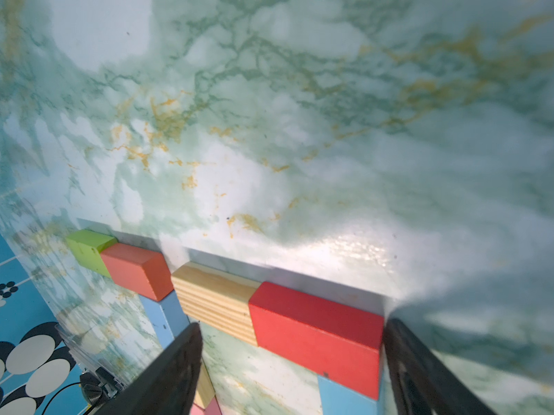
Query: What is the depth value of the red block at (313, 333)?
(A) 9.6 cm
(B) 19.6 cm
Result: (A) 9.6 cm
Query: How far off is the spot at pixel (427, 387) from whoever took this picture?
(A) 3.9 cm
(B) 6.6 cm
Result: (B) 6.6 cm
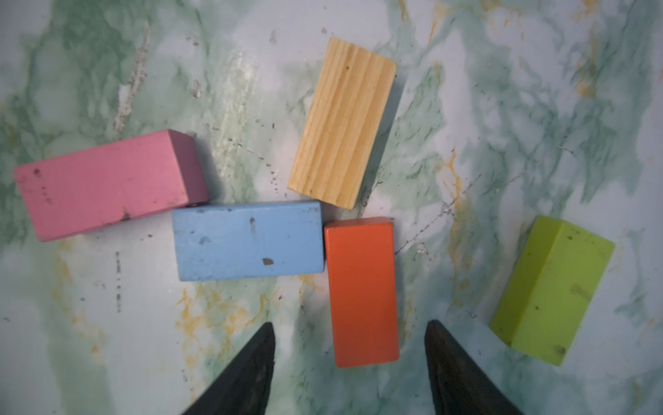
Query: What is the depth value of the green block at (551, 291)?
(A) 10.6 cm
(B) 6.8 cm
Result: (A) 10.6 cm
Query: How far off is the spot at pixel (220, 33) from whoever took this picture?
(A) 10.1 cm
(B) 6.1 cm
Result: (A) 10.1 cm
